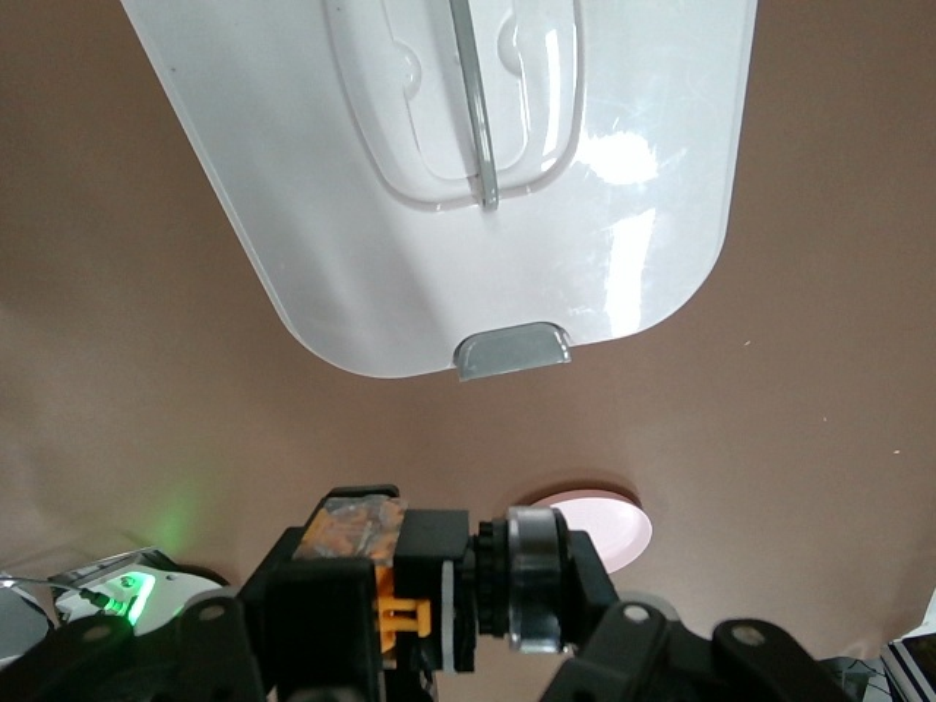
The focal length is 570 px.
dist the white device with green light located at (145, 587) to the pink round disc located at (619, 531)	58.1 centimeters.
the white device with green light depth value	68.5 centimeters.
